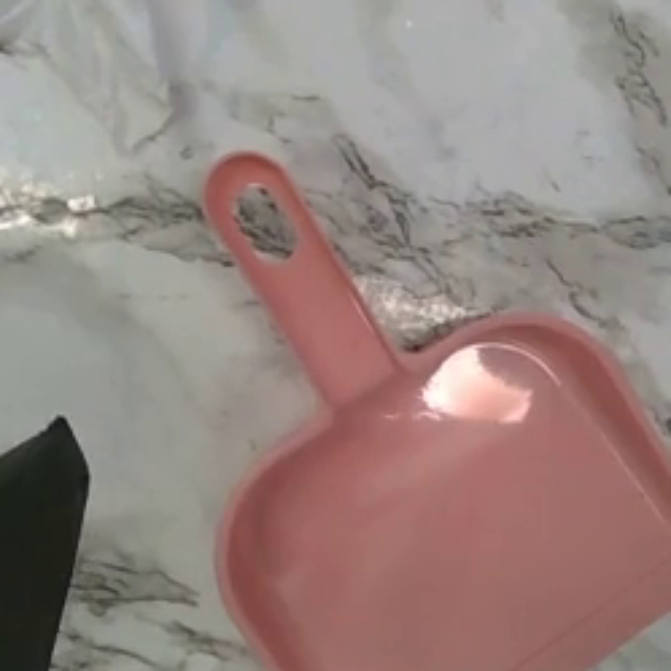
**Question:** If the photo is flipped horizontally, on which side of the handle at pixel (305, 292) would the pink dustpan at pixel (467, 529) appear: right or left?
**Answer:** left

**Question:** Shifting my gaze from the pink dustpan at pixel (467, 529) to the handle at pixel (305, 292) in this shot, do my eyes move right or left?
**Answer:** left

